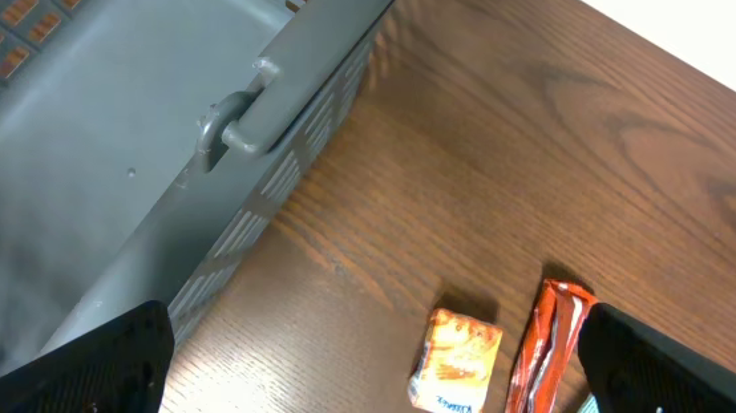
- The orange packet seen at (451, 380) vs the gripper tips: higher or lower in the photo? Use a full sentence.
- In the photo, the orange packet seen at (451, 380) appears lower than the gripper tips.
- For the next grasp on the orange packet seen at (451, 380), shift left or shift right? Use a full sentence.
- The side of the gripper that the orange packet seen at (451, 380) is on is the right.
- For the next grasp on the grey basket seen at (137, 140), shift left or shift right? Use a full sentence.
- The side of the gripper that the grey basket seen at (137, 140) is on is the left.
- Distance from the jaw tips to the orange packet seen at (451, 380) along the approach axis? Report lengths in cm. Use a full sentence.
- The along-axis distance from the fingertips to the orange packet seen at (451, 380) works out to 15.0 cm.
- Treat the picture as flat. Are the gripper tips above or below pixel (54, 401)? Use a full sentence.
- The gripper tips appear above pixel (54, 401) in the picture.
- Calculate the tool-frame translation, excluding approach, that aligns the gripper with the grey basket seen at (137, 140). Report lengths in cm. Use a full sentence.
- It's 17.9 cm to the left and 4.8 cm down in the gripper's frame.
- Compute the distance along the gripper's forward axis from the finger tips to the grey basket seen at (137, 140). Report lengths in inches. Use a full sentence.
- The forward offset of the grey basket seen at (137, 140) from the gripper's fingertips along the gripper's axis is 9.2 in.
